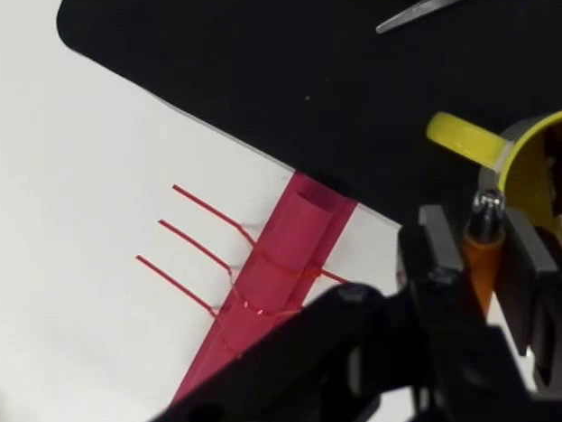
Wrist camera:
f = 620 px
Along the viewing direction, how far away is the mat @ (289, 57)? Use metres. around 0.375 m
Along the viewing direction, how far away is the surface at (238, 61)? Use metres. around 0.383 m
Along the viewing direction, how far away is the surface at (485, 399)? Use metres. around 0.084 m
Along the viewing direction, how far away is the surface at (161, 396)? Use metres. around 0.425 m
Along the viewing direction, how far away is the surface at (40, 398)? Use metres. around 0.445 m
